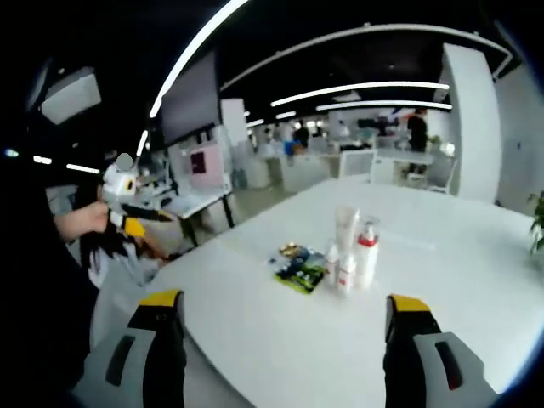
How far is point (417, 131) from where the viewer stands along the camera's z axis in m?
3.149

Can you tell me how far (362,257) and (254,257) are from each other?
0.332 m

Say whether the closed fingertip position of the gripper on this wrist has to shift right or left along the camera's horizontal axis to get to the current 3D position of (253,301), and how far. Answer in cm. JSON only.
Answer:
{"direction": "left", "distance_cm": 7.8}

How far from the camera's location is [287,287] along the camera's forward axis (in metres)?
0.407

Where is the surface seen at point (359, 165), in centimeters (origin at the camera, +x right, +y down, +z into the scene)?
(83.3, -51.6, 179.6)

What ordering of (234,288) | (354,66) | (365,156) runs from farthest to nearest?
(354,66) → (365,156) → (234,288)

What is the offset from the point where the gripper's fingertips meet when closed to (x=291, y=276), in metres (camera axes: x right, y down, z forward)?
(0.011, 0.106, 0.309)

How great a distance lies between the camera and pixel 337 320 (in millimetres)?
296

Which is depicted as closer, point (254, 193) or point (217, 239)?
point (217, 239)

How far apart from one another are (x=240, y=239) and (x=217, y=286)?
0.806 feet

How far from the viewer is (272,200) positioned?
10.703ft

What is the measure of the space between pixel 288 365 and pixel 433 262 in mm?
446

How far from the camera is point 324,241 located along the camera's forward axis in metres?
0.566

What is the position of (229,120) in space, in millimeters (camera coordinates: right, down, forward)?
(-1423, -2469, 4219)

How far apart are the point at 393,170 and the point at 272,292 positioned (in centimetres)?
233.9

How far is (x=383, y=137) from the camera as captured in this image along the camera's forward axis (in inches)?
157.76

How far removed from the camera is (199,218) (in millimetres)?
2151

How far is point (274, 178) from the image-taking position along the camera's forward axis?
162.28 inches

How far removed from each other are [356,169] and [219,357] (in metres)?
1.988

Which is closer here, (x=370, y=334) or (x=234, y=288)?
(x=370, y=334)

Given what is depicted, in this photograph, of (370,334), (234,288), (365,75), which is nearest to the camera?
(370,334)

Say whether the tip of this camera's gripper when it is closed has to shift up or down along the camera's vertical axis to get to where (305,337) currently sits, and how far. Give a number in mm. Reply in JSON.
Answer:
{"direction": "down", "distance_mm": 175}

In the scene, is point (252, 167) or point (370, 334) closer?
point (370, 334)

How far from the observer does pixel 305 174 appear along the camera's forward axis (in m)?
2.962

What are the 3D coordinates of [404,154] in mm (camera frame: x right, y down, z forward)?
(1953, -940, 2314)

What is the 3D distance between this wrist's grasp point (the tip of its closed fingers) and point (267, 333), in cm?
24.8

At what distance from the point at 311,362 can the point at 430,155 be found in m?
3.341
